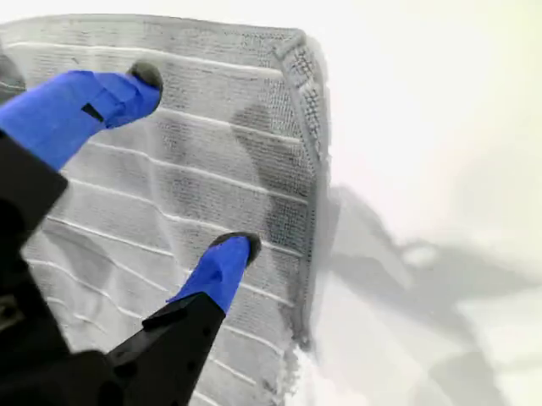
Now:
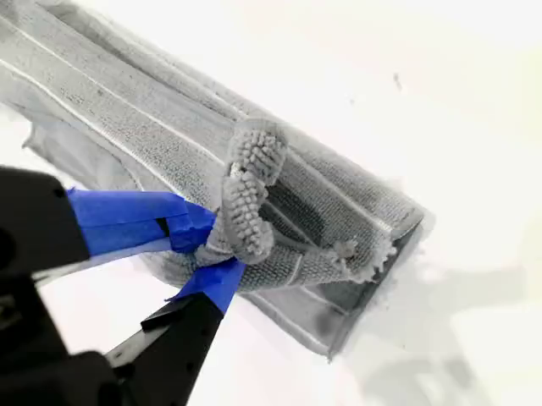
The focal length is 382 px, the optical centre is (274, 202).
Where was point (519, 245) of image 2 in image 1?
out of view
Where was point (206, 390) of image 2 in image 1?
out of view
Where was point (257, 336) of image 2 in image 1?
out of view
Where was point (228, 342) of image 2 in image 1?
out of view
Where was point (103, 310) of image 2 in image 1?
out of view
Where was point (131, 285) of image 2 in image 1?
out of view
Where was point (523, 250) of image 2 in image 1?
out of view
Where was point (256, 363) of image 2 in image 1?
out of view
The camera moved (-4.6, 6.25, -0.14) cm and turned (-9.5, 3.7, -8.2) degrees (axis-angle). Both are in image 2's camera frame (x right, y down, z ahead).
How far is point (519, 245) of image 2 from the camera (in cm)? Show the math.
In image 1: out of view, so can't triangulate
Depth ≈ 15.1 cm
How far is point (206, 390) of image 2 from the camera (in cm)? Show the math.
In image 1: out of view, so can't triangulate
Depth ≈ 24.1 cm
